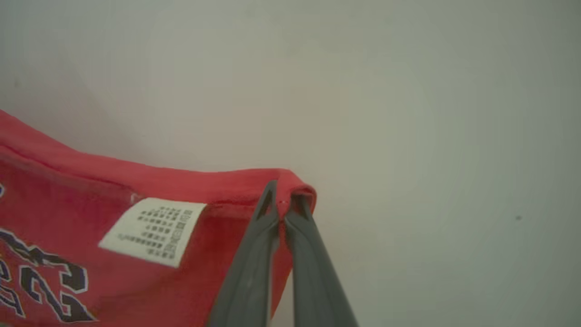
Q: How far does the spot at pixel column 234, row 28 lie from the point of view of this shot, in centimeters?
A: 23.0 centimeters.
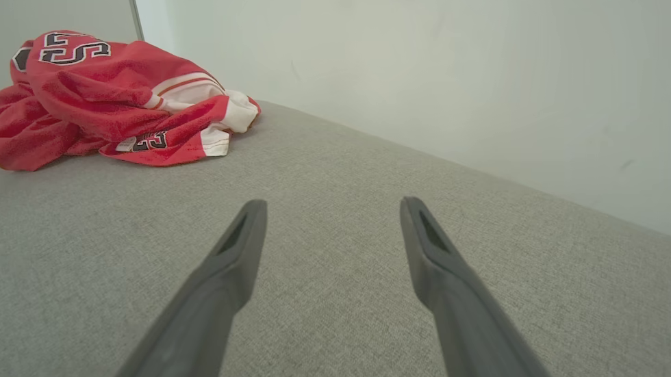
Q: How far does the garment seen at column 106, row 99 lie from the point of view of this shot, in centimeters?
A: 32.8 centimeters.
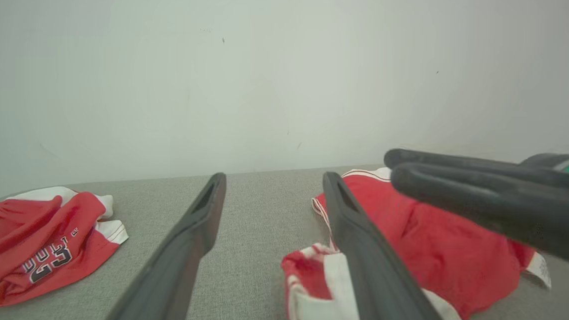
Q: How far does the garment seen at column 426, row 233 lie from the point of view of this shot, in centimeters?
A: 26.3 centimeters.
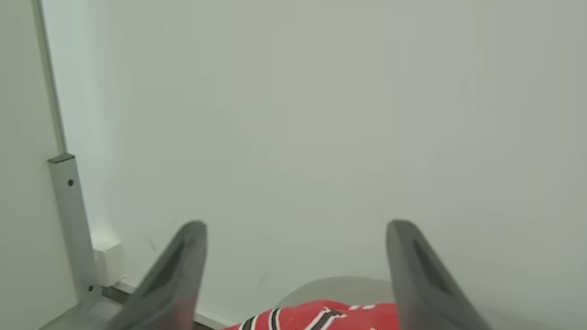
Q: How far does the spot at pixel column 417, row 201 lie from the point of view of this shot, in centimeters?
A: 59.9 centimeters.
